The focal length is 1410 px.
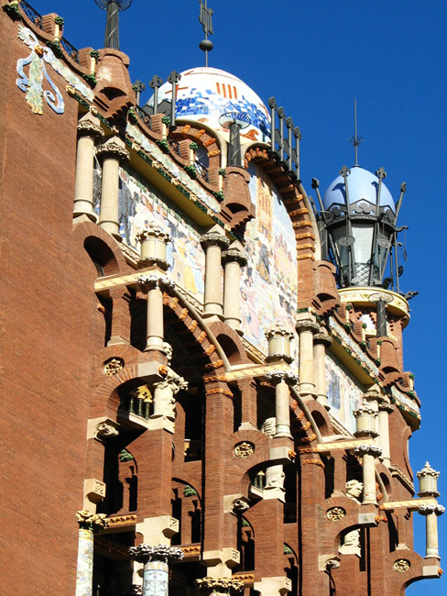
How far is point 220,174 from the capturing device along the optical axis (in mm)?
35625

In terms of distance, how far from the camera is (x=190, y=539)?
3130cm

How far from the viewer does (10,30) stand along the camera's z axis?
2752cm

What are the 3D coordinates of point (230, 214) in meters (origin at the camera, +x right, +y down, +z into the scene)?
(0.17, -2.09, 35.06)

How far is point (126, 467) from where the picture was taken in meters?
30.9

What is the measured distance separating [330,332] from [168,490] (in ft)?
46.1

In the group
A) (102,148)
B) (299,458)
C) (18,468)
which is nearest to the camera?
(18,468)

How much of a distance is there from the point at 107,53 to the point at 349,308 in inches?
635

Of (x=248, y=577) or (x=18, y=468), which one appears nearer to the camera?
(x=18, y=468)

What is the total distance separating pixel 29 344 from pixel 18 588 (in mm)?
4408

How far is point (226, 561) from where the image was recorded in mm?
29531

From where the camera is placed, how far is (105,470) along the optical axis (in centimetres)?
3116

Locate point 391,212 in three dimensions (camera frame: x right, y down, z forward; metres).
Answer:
(6.78, -3.45, 56.81)

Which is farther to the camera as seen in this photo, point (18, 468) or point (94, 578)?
point (94, 578)

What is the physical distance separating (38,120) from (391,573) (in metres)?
18.1

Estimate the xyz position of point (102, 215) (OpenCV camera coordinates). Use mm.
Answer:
(-2542, -1717, 29516)

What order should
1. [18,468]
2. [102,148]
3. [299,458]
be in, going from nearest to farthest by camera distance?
[18,468], [102,148], [299,458]

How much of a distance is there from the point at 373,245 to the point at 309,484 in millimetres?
21943

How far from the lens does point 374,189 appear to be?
5741 centimetres

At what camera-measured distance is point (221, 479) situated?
99.8 ft

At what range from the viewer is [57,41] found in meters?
29.1

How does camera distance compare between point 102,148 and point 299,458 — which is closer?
point 102,148

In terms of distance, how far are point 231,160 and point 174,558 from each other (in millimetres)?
12733
